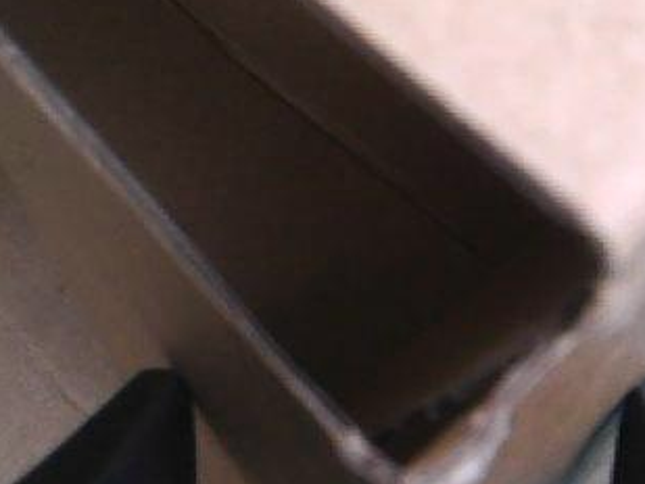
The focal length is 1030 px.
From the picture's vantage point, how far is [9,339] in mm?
271

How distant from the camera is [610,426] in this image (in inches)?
5.04

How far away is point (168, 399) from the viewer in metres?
0.111

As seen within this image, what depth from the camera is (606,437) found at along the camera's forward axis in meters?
0.132

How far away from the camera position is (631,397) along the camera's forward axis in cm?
11.3
